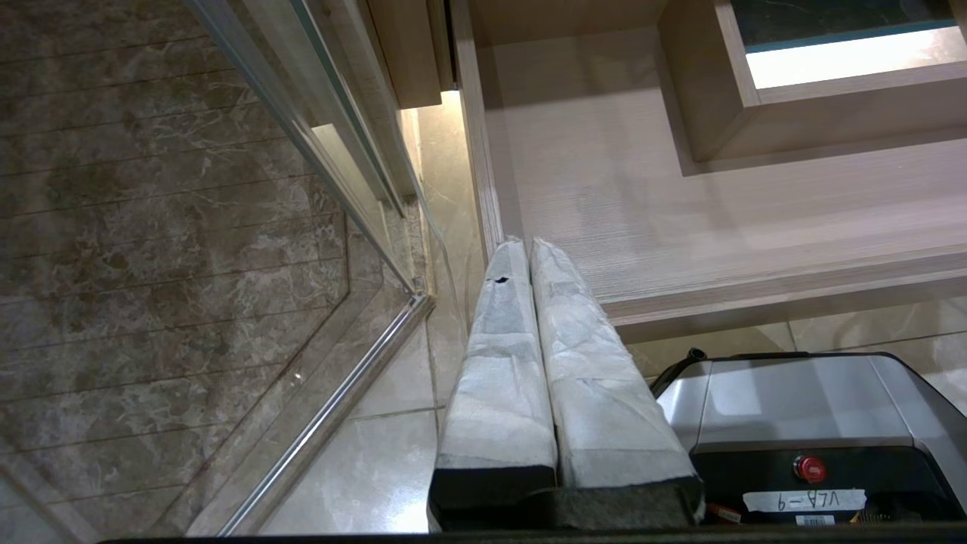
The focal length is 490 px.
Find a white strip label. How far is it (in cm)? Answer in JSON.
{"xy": [805, 501], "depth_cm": 51.9}
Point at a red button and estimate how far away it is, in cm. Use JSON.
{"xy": [809, 468], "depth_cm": 51.5}
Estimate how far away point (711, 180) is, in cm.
58.1
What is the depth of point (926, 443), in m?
0.519
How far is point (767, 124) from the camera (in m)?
0.512
